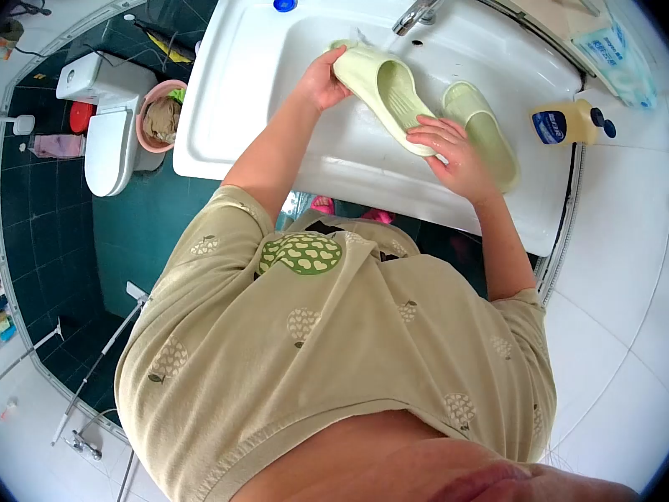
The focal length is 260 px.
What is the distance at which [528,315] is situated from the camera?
0.261 metres

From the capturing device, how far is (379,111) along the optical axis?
0.338 meters

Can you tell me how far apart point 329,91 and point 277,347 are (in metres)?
0.383

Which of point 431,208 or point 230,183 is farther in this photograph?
point 431,208

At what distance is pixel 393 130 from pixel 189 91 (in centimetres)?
35.8

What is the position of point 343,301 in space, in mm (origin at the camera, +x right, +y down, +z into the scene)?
(7, 40, 205)

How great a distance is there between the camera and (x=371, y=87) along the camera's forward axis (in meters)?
0.319

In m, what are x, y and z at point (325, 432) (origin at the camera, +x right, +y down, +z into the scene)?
(-0.004, 0.101, 0.119)

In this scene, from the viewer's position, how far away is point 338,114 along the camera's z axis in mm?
493

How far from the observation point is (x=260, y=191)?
0.985 feet

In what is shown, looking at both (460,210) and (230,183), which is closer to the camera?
(230,183)

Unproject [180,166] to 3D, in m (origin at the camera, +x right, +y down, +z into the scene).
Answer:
(-0.272, -0.152, 0.382)

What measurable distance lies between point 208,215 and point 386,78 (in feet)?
1.173

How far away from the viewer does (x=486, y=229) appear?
34.0 cm

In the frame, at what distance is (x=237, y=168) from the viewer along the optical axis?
301 millimetres

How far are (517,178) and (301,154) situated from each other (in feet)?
1.368

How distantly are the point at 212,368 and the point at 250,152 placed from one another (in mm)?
272

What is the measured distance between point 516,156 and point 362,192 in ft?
1.094

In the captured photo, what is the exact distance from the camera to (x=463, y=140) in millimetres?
313

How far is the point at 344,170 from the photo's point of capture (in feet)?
1.325
